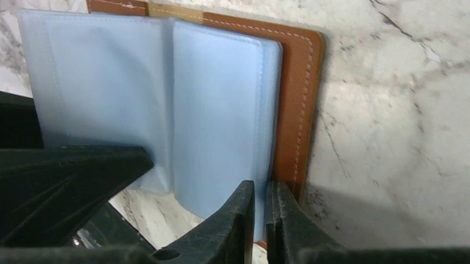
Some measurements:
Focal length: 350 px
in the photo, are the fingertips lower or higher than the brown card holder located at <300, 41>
lower
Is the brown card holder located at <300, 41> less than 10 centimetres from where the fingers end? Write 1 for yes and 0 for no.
1
